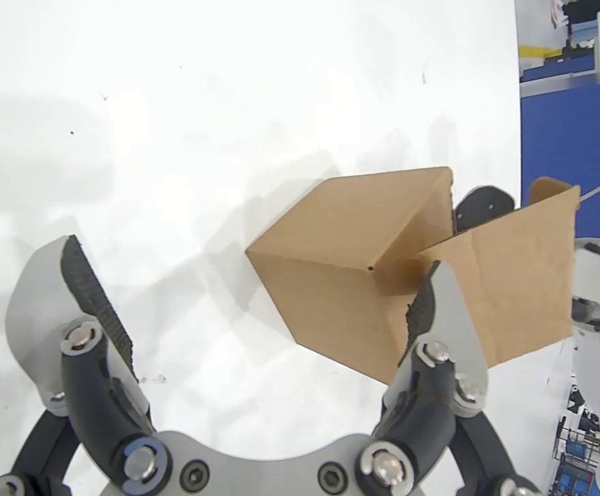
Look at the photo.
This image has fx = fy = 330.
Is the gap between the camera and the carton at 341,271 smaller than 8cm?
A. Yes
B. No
B. No

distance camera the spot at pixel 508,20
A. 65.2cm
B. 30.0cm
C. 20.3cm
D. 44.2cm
D. 44.2cm

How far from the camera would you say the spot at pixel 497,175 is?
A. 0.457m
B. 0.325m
A. 0.457m

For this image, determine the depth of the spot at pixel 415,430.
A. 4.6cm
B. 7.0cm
B. 7.0cm

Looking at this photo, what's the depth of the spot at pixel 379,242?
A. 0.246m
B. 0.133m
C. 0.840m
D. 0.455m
B. 0.133m

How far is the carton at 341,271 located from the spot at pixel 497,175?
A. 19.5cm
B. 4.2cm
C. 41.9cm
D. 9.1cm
C. 41.9cm

